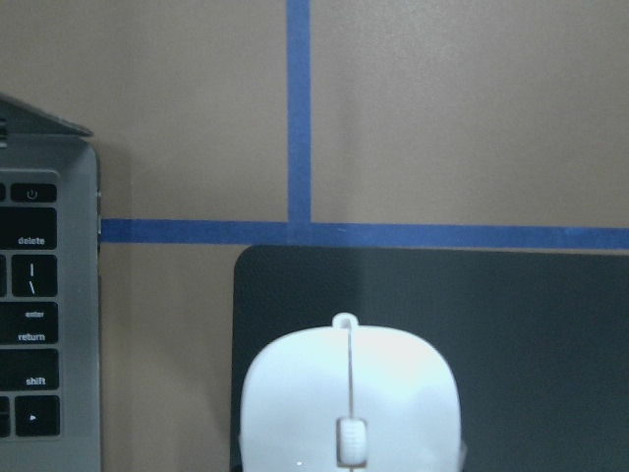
Operator: Along the viewing direction, how far away is the spot at pixel <370, 343> in cm? A rough figure will do.
Robot: 12 cm
Operator: I want to know how far the spot at pixel <427, 255> is from the camera. Use cm. A rough figure will do.
Robot: 20 cm
Operator: Less than 10 cm from the camera: is that where the spot at pixel <14, 190> is? Reply YES or NO.
Robot: NO
Operator: Estimate how far from the lens the spot at pixel <24, 284> is. Use cm. A rough figure will do.
Robot: 18 cm
Operator: How much distance separates the camera from the spot at pixel <201, 311> in cm? A rough figure will do.
Robot: 20 cm
Operator: What depth does the camera see the spot at pixel <335, 247> at in cm? A rough figure will do.
Robot: 20 cm
